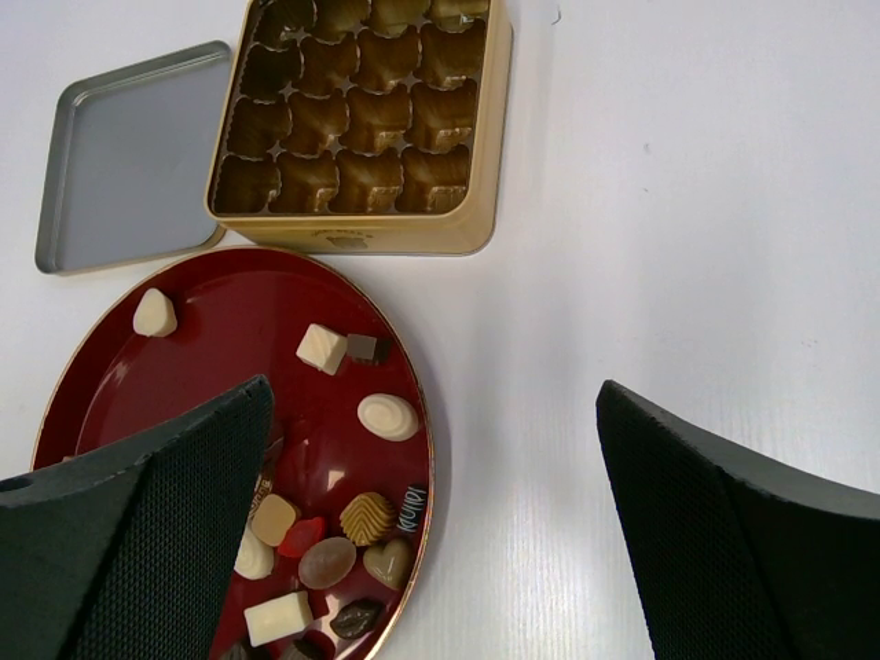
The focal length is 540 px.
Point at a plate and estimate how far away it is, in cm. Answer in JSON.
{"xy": [245, 301], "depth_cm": 38.6}
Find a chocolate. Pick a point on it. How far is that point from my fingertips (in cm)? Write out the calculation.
Where the fingertips would meet: pixel (431, 394), depth ≈ 14.9 cm
Chocolate: pixel (355, 619), depth ≈ 30.1 cm
Ahead = object depth - fingertip depth = 30.1 - 14.9 = 15.2 cm
Right of the fingertips ≈ -4.6 cm
Down from the fingertips ≈ 14.6 cm
Total distance = sqrt(ahead^2 + right^2 + down^2) = sqrt(15.2^2 + (-4.6)^2 + 14.6^2) = 21.6 cm
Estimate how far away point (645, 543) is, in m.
0.115
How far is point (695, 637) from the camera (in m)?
0.093
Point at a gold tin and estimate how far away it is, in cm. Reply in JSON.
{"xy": [359, 143], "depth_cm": 36.2}
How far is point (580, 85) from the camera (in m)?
0.353
